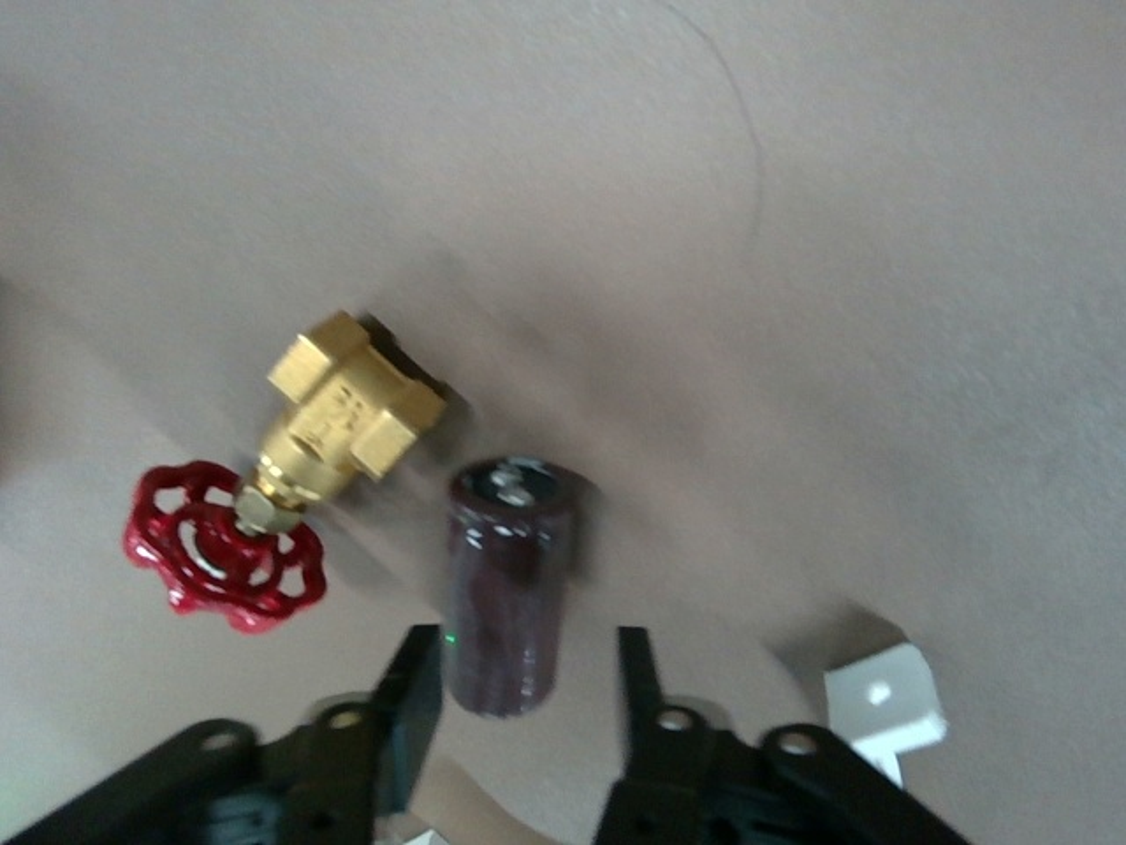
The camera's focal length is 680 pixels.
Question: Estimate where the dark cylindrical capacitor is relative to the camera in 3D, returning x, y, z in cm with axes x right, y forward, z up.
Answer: -1.3, 15.6, -3.5

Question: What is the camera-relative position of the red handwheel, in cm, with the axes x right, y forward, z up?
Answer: -7.9, 16.8, -3.4

